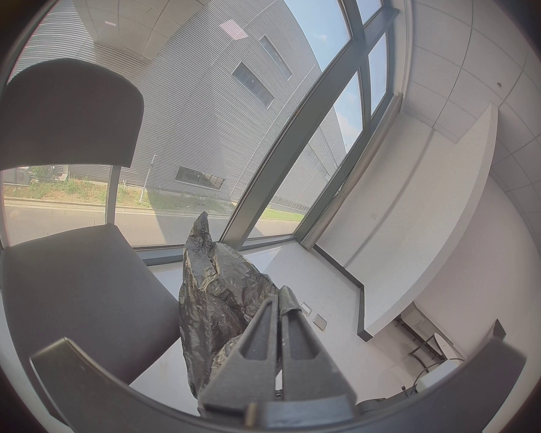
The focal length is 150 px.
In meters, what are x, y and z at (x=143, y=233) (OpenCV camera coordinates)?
(-0.686, 0.089, 0.692)

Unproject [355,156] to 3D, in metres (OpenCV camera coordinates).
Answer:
(1.218, -0.866, 1.960)

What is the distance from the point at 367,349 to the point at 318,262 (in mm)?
1308

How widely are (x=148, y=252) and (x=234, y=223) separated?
0.601 metres

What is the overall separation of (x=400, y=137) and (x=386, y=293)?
7.585ft

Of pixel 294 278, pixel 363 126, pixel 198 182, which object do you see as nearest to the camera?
pixel 198 182

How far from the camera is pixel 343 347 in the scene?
904 mm

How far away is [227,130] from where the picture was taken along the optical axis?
71.2 cm

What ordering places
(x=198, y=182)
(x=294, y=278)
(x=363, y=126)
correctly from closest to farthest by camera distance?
(x=198, y=182)
(x=294, y=278)
(x=363, y=126)

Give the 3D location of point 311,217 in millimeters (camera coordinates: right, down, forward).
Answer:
(631, 17, 2314)

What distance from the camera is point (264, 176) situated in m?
1.006

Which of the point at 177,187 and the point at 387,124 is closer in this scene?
the point at 177,187

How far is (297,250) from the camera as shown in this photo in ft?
7.009

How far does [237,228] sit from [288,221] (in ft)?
3.333

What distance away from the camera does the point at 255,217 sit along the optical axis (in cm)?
105.2

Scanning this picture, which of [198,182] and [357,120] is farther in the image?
[357,120]

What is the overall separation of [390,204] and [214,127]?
8.048 feet

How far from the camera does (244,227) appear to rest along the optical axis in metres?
1.076

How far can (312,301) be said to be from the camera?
1282mm

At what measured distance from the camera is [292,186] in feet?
4.996

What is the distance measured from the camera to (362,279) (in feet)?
6.935

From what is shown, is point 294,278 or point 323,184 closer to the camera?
point 294,278

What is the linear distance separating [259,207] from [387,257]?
2.147 m
